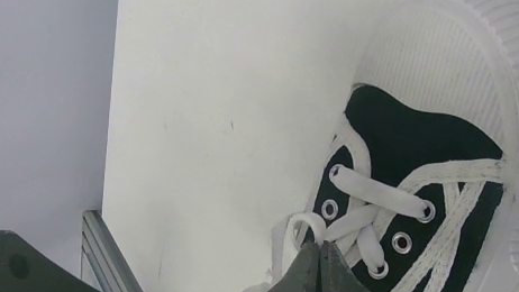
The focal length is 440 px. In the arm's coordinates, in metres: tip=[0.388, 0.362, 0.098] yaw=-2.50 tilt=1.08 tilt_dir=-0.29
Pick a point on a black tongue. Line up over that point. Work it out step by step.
Black tongue: at (404, 138)
Spot straight below the gripper: (388, 240)
Error right in the picture ~ 0.002 m
Error up in the picture ~ 0.040 m
Picture right, in the arm's axes = (cos(yaw), sin(yaw)) = (cos(-2.50), sin(-2.50)) = (-0.801, -0.598)
Picture up, in the arm's axes = (-sin(yaw), cos(yaw)) = (0.598, -0.801)
Move = error right * picture right + error up * picture up = 0.002 * (-0.801, -0.598) + 0.040 * (0.598, -0.801) = (0.022, -0.033) m
Target = tip + move = (0.388, 0.362) + (0.022, -0.033) = (0.410, 0.329) m
Distance to move = sqrt(0.022**2 + (-0.033)**2) = 0.040 m
Lined up before the move (within 0.02 m)? 0.040 >= 0.02, so no
